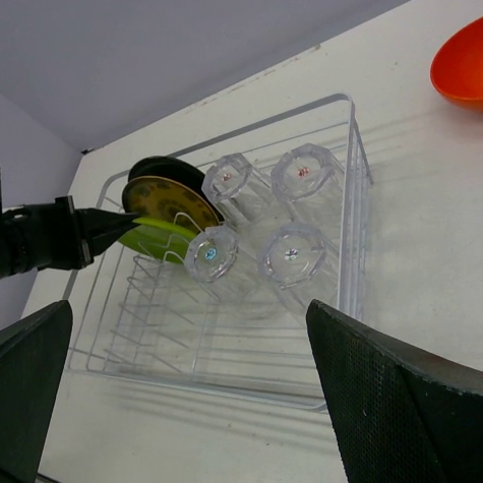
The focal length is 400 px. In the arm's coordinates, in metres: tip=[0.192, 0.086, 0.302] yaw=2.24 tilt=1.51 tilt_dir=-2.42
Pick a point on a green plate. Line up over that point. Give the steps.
Green plate: pixel (156, 236)
Where the gripper would land: (411, 419)
Error right in the picture: about -0.218 m
Error up in the picture: about 0.239 m
Picture right, in the arm's axes = (cos(yaw), sin(yaw)) = (cos(2.24), sin(2.24)) = (-0.620, 0.784)
Picture up, in the arm's axes = (-sin(yaw), cos(yaw)) = (-0.784, -0.620)
Move = error right * picture right + error up * picture up = -0.218 * (-0.620, 0.784) + 0.239 * (-0.784, -0.620) = (-0.052, -0.319) m
New position = tip + move = (0.192, 0.086) + (-0.052, -0.319) = (0.140, -0.233) m
Distance to move = sqrt((-0.052)^2 + (-0.319)^2) = 0.323 m
Already lined up (within 0.02 m)? 0.323 >= 0.02, so no
